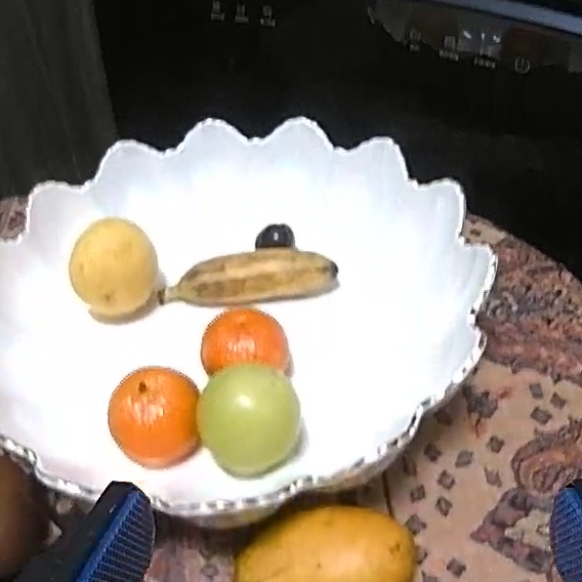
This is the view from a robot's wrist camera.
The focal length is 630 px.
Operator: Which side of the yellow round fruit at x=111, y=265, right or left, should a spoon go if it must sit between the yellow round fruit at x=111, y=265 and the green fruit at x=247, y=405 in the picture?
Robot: right
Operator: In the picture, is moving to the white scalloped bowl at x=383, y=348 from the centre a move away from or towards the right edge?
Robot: towards
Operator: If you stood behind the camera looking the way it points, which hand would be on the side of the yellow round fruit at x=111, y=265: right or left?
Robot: left
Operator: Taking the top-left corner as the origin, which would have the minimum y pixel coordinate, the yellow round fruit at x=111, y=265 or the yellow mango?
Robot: the yellow round fruit
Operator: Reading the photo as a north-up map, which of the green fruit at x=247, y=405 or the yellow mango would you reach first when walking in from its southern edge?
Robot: the yellow mango
